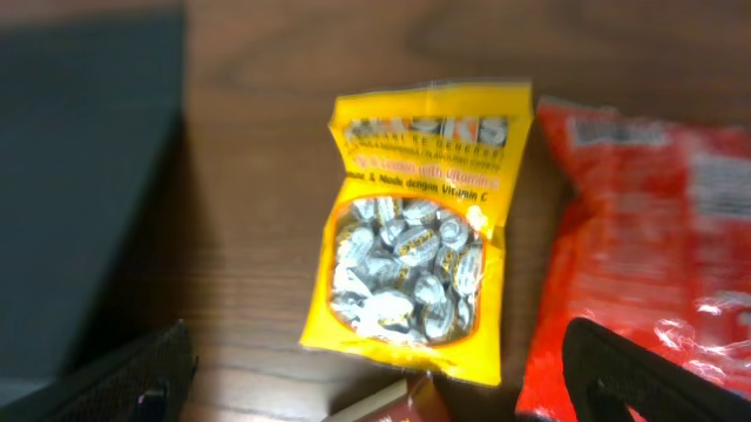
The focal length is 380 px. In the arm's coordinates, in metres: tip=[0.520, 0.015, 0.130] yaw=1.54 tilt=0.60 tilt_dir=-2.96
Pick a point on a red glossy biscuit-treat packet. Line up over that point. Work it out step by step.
Red glossy biscuit-treat packet: at (650, 265)
Where the gripper would land: (402, 308)
Error right in the image ≈ 0.112 m
Error up in the image ≈ 0.022 m
Image right, in the arm's axes = (cos(yaw), sin(yaw)) = (cos(1.54), sin(1.54)) = (0.031, 1.000)
Image up, in the arm's axes = (-sin(yaw), cos(yaw)) = (-1.000, 0.031)
Move = error right × image right + error up × image up = 0.112 × (0.031, 1.000) + 0.022 × (-1.000, 0.031) = (-0.019, 0.113) m
Goal = tip + move = (0.520, 0.015) + (-0.019, 0.113) = (0.501, 0.128) m
Distance to move = √((-0.019)² + 0.113²) = 0.115 m
Lined up already (within 0.02 m)? 0.115 ≥ 0.02, so no
